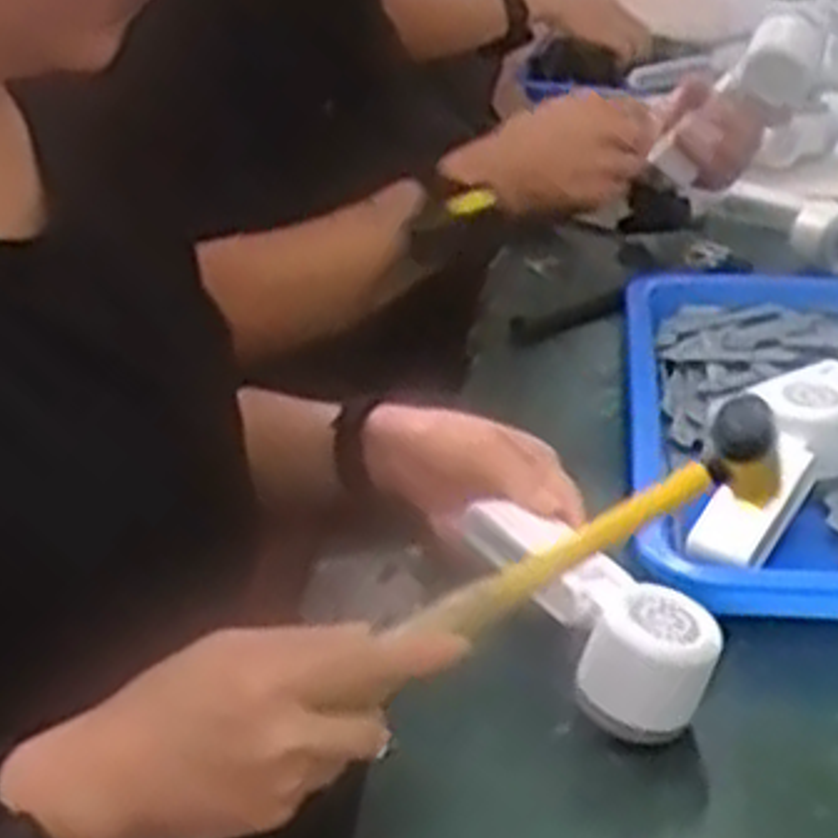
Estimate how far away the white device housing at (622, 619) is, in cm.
76.3
